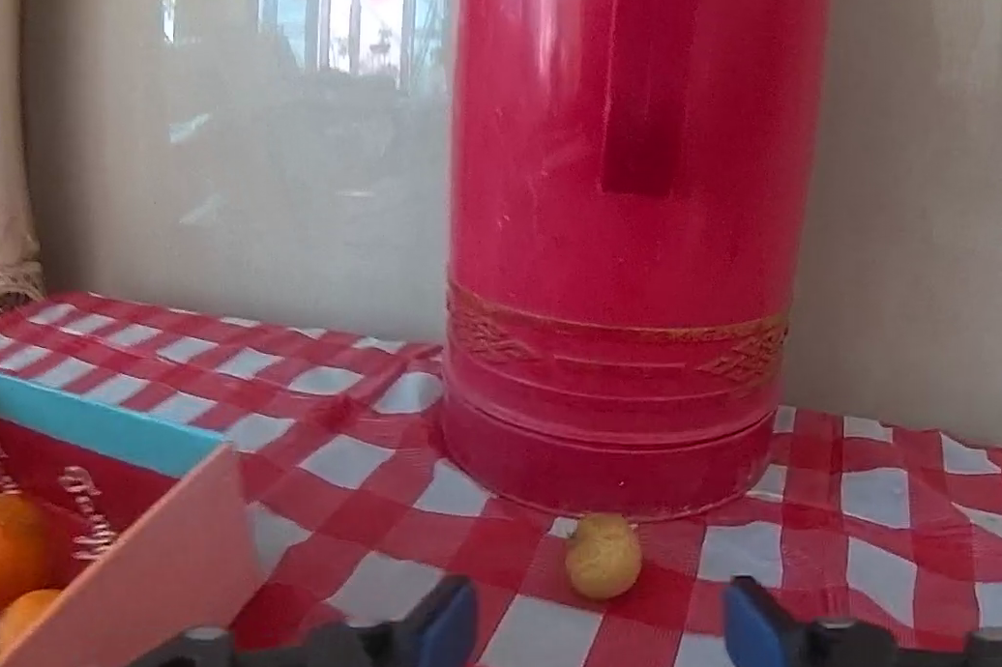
<question>Would nudging the camera leftward bring the box at (173,505) closer to the middle of the view?</question>
<answer>yes</answer>
<question>Would a person facing the camera see the small round fruit at (603,561) to the left of the orange at (1,539)?</question>
<answer>yes</answer>
<question>Reading this image like a line of English text, which would you reach first, the orange at (1,539) or the small round fruit at (603,561)?</question>
<answer>the orange</answer>
